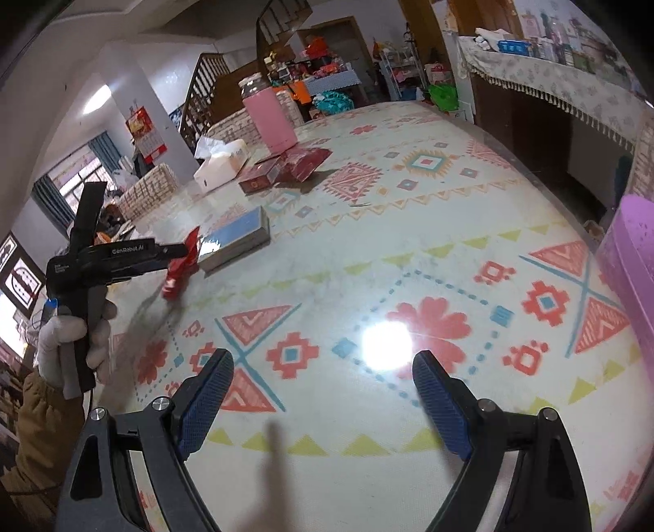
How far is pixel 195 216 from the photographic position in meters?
0.42

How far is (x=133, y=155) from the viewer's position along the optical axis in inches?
90.37

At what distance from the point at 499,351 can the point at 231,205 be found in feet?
1.30

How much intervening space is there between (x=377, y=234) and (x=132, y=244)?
227 mm

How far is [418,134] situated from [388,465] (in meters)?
0.41

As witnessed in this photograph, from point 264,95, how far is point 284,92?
0.54 metres

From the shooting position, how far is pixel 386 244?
190 millimetres

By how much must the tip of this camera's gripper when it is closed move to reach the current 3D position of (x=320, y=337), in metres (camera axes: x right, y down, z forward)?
(-0.002, -0.001, 0.029)

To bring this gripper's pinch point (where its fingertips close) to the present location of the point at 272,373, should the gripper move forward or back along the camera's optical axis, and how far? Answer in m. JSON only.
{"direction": "forward", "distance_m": 0.023}

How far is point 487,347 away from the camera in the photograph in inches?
4.41

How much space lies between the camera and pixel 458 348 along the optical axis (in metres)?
0.12

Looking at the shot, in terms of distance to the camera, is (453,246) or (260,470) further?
(453,246)

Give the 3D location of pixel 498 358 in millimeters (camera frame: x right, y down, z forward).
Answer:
(94, 41, 105)

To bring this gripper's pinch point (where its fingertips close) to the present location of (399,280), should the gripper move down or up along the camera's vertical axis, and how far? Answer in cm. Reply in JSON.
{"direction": "up", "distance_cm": 3.7}

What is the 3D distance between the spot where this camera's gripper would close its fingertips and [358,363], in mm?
23

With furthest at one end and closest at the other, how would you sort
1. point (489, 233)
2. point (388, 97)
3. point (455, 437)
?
point (388, 97)
point (489, 233)
point (455, 437)

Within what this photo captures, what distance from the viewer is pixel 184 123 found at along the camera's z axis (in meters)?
2.58

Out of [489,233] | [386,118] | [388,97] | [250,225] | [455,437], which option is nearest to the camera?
[455,437]

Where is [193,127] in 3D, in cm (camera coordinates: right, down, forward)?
(-191.1, -228.4, 282.2)

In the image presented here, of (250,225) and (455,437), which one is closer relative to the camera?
(455,437)

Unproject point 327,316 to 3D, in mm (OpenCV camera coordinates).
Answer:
(3, 23, 167)

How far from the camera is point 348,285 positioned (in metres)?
0.18

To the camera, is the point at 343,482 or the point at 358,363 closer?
the point at 343,482

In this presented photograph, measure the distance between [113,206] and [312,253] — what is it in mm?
4569

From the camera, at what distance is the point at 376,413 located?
0.376ft

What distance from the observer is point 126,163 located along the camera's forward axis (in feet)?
7.42

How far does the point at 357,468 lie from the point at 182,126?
3.83m
